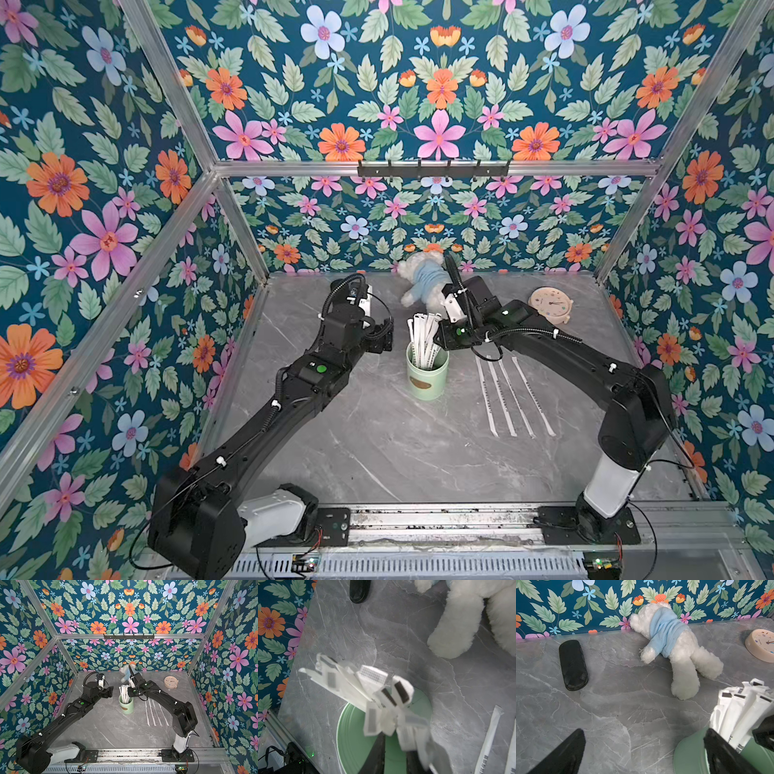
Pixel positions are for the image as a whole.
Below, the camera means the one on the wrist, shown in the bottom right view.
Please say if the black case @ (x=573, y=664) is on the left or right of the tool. Left
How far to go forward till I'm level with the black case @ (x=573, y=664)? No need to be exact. 26cm
